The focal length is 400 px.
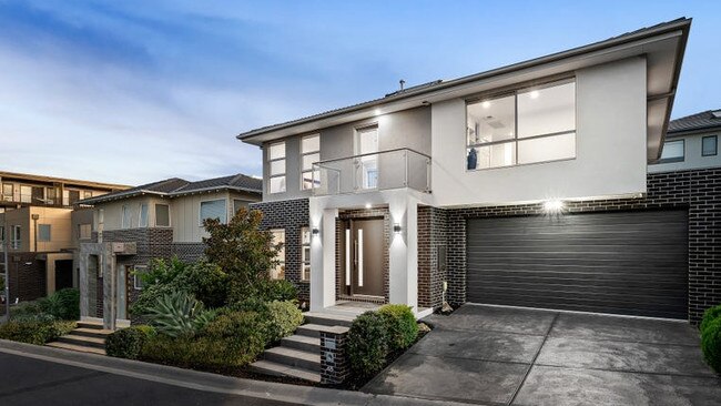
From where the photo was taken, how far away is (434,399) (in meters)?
6.06

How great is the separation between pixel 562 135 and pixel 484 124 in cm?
205

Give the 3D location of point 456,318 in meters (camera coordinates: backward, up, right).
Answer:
(-10.04, -2.93, 2.43)

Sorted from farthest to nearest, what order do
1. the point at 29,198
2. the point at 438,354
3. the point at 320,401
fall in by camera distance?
the point at 29,198 > the point at 438,354 > the point at 320,401

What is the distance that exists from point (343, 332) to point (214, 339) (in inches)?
136

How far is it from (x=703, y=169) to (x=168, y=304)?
42.3 feet

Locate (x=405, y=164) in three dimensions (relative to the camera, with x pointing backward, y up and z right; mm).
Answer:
(-10375, 1000, 1174)

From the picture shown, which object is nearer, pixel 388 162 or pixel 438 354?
pixel 438 354

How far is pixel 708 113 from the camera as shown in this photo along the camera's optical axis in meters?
21.3

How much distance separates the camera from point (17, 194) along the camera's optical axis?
1396 inches

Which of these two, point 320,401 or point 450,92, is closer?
point 320,401

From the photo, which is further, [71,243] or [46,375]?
[71,243]

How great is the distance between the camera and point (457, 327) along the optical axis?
367 inches

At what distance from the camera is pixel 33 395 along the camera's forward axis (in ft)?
23.7

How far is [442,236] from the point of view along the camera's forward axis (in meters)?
11.2

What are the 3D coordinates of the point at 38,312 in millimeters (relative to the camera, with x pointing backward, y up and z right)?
(-22938, -6312, -18615)

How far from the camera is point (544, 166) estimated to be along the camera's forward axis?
366 inches

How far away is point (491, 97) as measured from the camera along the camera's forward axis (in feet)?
33.0

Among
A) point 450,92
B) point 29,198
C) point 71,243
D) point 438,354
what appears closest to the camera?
point 438,354

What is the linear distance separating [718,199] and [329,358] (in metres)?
8.87

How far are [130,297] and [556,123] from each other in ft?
70.1

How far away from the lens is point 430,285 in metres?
10.5

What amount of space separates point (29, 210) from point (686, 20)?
3785 cm
